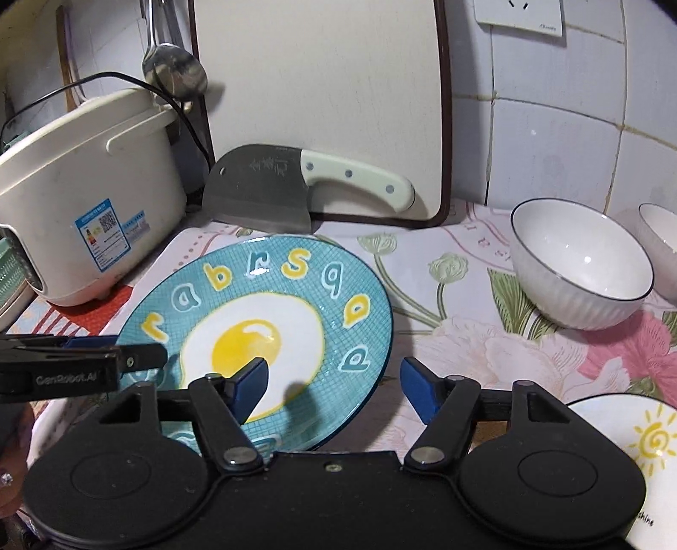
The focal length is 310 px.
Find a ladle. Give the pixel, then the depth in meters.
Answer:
(174, 70), 0.265 meters

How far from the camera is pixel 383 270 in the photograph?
25.8 cm

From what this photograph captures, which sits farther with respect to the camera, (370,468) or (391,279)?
(391,279)

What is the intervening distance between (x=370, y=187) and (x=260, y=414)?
206mm

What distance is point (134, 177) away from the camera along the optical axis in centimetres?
28.4

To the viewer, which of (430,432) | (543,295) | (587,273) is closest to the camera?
(430,432)

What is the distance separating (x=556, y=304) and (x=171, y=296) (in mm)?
284

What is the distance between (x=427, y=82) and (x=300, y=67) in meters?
0.12

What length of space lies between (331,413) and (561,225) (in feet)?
0.74

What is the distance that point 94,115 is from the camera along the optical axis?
0.708ft

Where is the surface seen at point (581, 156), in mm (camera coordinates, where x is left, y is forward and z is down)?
(-254, 244, -129)

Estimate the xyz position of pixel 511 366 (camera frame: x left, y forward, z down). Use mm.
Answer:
(-110, 173, 56)

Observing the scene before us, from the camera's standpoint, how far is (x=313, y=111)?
281mm

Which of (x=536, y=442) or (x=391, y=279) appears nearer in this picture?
(x=536, y=442)

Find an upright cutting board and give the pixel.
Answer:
(321, 100)

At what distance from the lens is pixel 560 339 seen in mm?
180

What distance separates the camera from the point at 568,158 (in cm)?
25.3

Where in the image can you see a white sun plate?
[636,449]

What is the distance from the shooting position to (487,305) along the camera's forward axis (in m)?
0.21

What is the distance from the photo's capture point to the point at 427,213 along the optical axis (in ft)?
0.96
